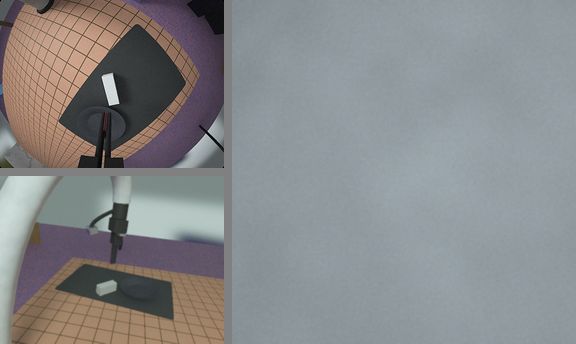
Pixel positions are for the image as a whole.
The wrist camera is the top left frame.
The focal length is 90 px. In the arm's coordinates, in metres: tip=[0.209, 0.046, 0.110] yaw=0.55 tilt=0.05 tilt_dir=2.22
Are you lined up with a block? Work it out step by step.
Block: at (110, 89)
Where the gripper would land: (109, 96)
Offset right in the picture ~ 0.005 m
Offset up in the picture ~ 0.019 m
Picture right, in the arm's axes = (cos(yaw), sin(yaw)) = (cos(0.55), sin(0.55)) = (0.853, 0.523)
Picture up, in the arm's axes = (-sin(yaw), cos(yaw)) = (-0.523, 0.853)
Move = offset right * picture right + offset up * picture up = 0.005 * (0.853, 0.523) + 0.019 * (-0.523, 0.853) = (-0.006, 0.019) m
New position = tip + move = (0.209, 0.046) + (-0.006, 0.019) = (0.203, 0.065) m
Distance to move = sqrt((-0.006)**2 + 0.019**2) = 0.01992 m
Lined up (within 0.02 m)? 0.01992 < 0.02, so yes
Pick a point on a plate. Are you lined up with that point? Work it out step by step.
Plate: at (93, 122)
Where the gripper would land: (109, 96)
Offset right in the picture ~ -0.063 m
Offset up in the picture ~ -0.122 m
Picture right, in the arm's axes = (cos(yaw), sin(yaw)) = (cos(0.55), sin(0.55)) = (0.853, 0.523)
Picture up, in the arm's axes = (-sin(yaw), cos(yaw)) = (-0.523, 0.853)
Move = offset right * picture right + offset up * picture up = -0.063 * (0.853, 0.523) + (-0.122) * (-0.523, 0.853) = (0.010, -0.137) m
New position = tip + move = (0.209, 0.046) + (0.010, -0.137) = (0.219, -0.091) m
Distance to move = sqrt(0.010**2 + (-0.137)**2) = 0.137 m
Lined up (within 0.02 m)? 0.137 >= 0.02, so no
